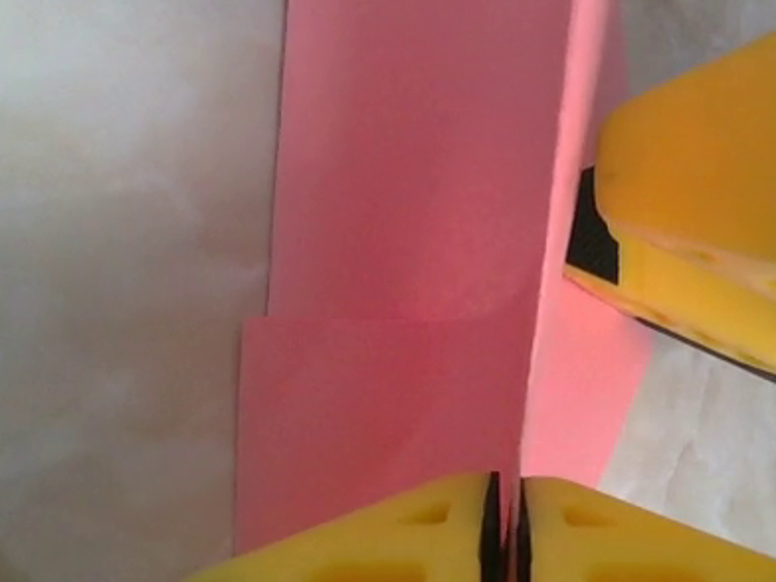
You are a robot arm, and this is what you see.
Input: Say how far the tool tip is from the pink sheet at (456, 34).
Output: 8.9 cm.
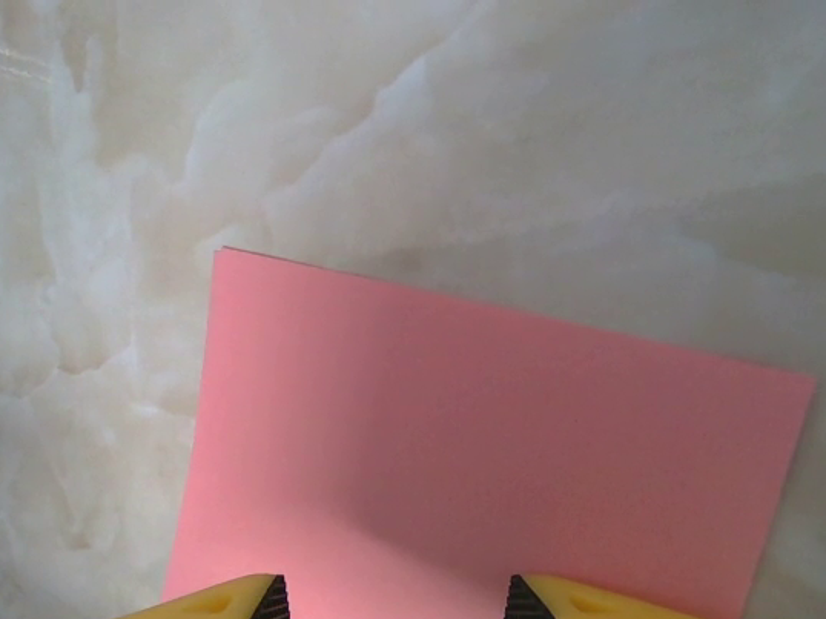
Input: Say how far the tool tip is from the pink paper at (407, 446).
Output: 2.4 cm.
